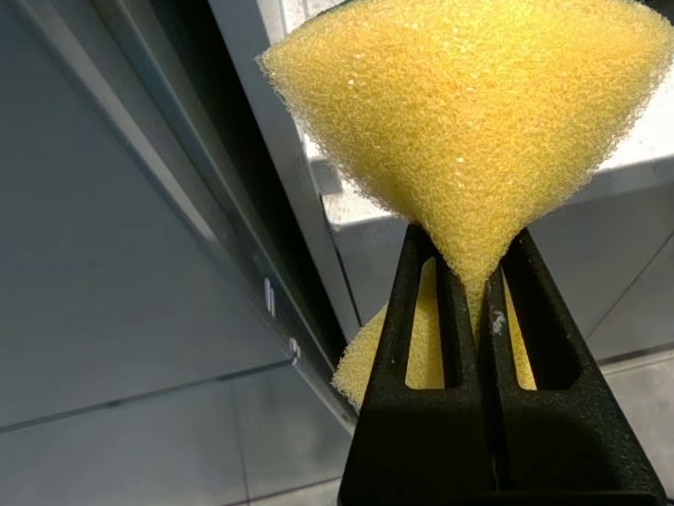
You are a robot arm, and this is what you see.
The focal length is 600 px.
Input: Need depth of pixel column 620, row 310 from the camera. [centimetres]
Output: Pixel column 620, row 310 sits about 68.9 cm away.
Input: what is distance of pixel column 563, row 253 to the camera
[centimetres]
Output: The depth is 51.1 cm.
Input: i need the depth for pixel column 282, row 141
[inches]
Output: About 12.5 in.
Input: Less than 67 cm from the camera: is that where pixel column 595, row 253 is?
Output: yes
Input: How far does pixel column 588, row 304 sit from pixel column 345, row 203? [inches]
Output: It's about 15.8 in.
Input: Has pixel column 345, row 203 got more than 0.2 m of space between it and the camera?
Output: yes
